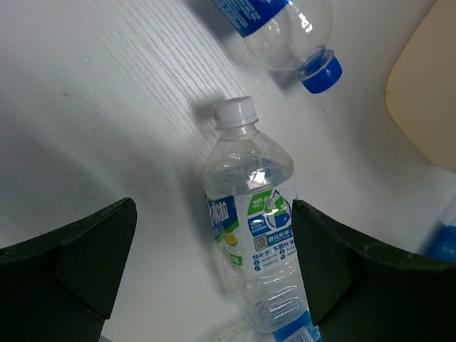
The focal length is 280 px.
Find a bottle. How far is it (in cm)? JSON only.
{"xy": [286, 33], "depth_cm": 18.8}
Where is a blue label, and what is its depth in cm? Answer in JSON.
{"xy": [247, 14], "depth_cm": 17.3}
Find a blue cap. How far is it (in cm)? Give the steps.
Pixel: (320, 75)
Edge pixels: (312, 60), (331, 86)
Span in pixels = √((331 − 312)² + (86 − 60)²) = 32 px
Real span ≈ 2.4 cm
Distance from the camera = focal length × real span / span in pixels = 280 × 2.4 / 32 = 21.0 cm
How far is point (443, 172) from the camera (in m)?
0.355
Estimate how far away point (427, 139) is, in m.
0.280
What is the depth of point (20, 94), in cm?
18.2
